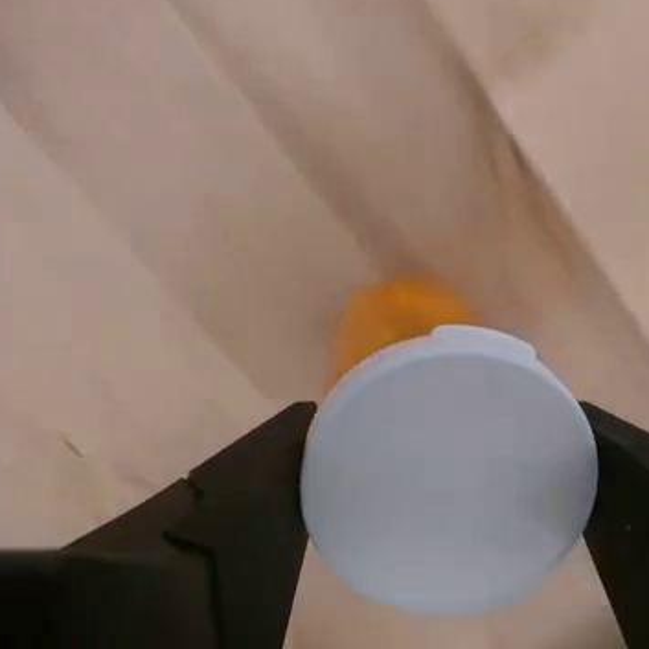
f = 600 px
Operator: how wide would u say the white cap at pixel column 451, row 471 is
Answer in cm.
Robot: The estimated width of the white cap at pixel column 451, row 471 is 4.2 centimeters.
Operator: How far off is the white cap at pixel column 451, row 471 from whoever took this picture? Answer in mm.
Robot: Seen from the camera, the white cap at pixel column 451, row 471 lies at a depth of 82 millimeters.
